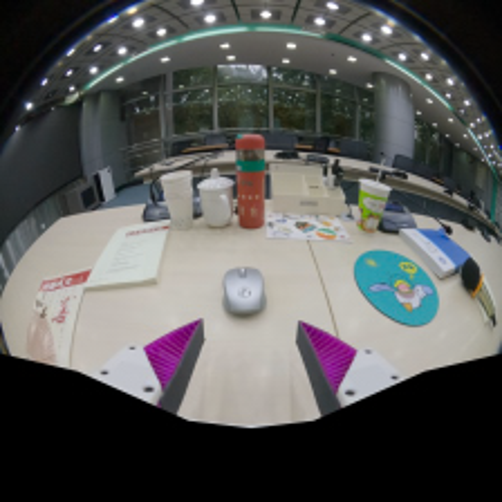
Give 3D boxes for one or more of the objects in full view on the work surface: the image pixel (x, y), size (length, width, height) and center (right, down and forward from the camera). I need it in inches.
1. silver computer mouse: [243, 285]; [2.8, 2.2, 1.3]; [-0.4, 2.5, 11.1] in

